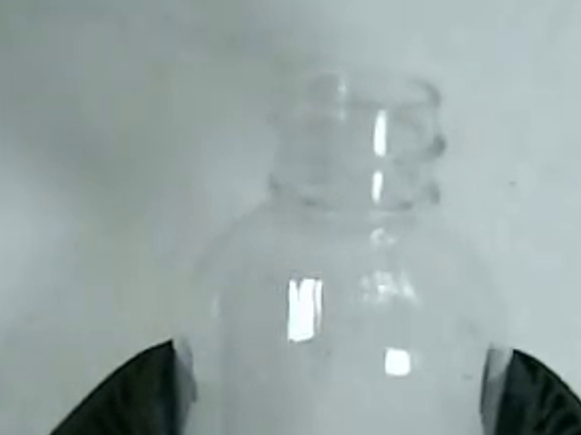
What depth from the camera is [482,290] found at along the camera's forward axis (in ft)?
0.550

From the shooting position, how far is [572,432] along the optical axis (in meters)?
0.109

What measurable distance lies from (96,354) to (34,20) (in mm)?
59

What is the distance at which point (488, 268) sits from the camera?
0.169 meters

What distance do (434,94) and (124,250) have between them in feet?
0.205

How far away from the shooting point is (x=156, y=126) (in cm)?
16.2

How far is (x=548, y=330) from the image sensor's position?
0.172m

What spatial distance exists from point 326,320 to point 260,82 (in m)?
0.045

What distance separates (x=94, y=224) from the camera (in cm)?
16.3

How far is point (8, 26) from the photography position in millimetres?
159

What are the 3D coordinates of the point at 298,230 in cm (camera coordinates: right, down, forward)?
(0.1, 0.2, 15.0)

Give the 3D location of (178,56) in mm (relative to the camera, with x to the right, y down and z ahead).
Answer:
(-19, -28, 160)

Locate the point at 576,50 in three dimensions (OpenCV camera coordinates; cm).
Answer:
(5.2, -3.0, 16.4)

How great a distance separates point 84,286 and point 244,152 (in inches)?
1.48

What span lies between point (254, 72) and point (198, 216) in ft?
0.090

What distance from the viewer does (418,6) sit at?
0.161 meters

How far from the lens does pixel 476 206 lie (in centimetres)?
16.8
